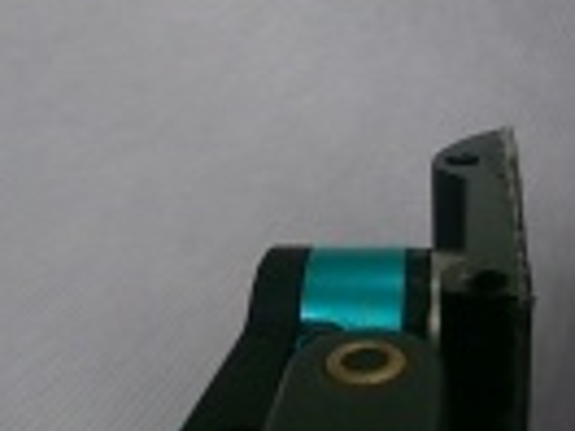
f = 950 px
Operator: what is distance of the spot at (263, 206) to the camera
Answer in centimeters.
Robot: It's 14.1 cm away.
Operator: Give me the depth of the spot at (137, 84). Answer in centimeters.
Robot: 15.7 cm.
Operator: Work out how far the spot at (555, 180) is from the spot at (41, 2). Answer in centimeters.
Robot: They're about 9.7 cm apart.
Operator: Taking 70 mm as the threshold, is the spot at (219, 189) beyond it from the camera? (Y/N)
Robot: Y.
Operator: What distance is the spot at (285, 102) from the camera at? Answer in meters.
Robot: 0.150 m or so.
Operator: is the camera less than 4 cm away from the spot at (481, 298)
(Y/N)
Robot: N.
